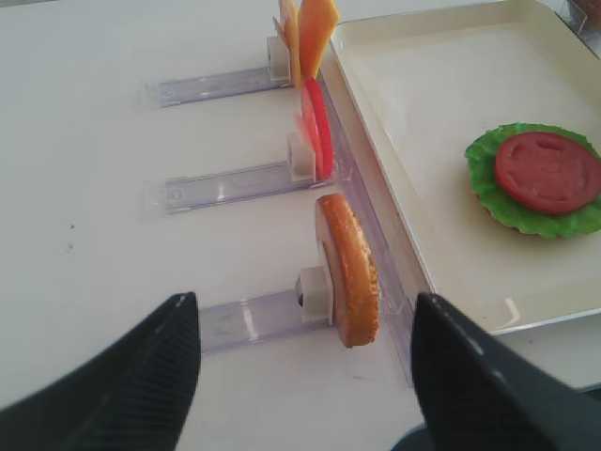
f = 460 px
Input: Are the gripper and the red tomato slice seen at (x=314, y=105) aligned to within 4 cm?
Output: yes
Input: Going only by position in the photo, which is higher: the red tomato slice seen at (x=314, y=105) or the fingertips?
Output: the red tomato slice seen at (x=314, y=105)
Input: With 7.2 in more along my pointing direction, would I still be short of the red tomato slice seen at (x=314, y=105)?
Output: yes
